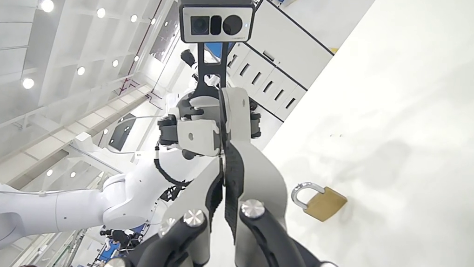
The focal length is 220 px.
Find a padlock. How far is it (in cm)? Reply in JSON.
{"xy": [322, 200], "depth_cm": 27.1}
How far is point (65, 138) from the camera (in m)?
4.753
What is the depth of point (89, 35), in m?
4.280
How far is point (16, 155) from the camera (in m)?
4.018
